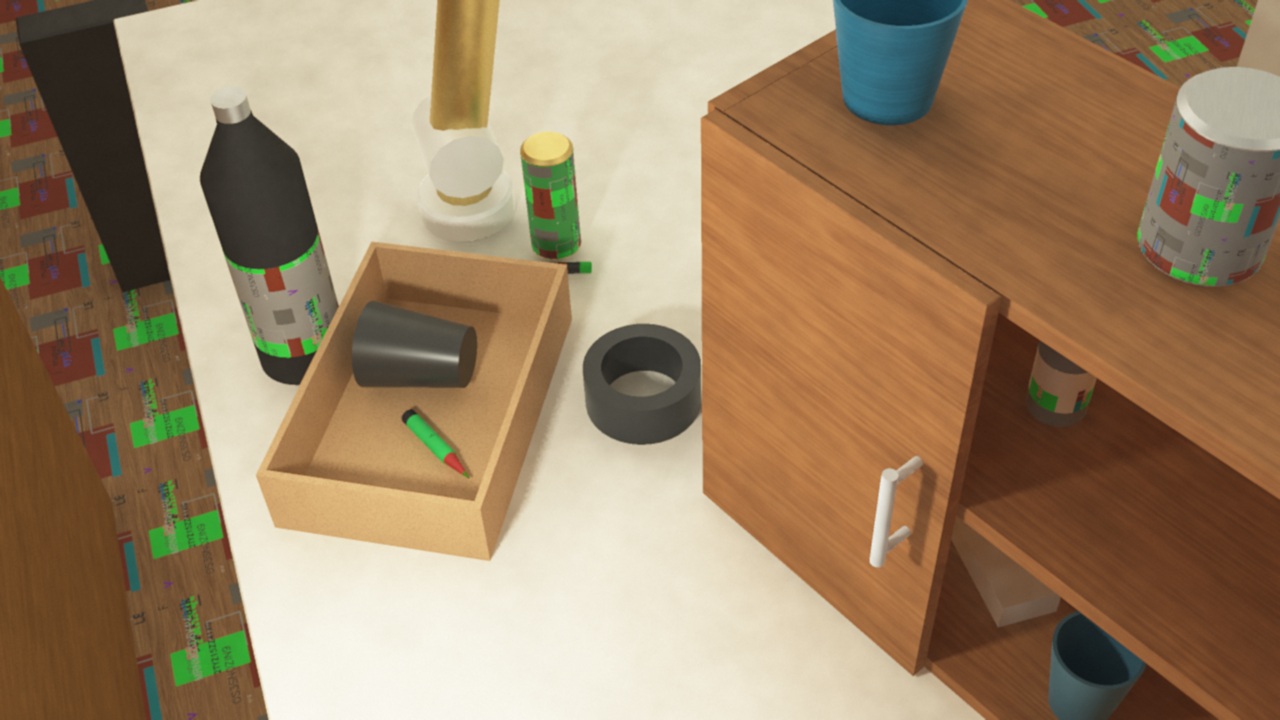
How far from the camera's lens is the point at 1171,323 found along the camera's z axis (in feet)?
2.742

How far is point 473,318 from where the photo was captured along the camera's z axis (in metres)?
1.451

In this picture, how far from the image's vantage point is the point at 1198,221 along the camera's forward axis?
2.692 ft

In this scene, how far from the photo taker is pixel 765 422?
1133mm

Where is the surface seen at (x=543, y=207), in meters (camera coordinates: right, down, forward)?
(-0.097, -0.154, 1.453)

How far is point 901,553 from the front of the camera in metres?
1.072

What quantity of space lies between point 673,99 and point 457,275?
0.409 metres

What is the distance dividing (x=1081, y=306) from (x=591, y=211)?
2.589 feet

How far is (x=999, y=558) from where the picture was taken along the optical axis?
1.183 meters

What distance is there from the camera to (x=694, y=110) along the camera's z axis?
1.676 metres

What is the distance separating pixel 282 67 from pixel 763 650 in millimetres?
993

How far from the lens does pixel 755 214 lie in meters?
0.993

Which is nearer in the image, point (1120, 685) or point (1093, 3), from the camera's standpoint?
point (1120, 685)

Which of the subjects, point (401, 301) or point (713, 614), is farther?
point (401, 301)

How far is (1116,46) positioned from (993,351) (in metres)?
2.390

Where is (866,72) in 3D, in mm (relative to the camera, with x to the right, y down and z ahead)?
(148, -187, 939)

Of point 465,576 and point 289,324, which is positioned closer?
point 465,576

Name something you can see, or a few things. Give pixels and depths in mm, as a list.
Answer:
- marker (432, 441): 1323 mm
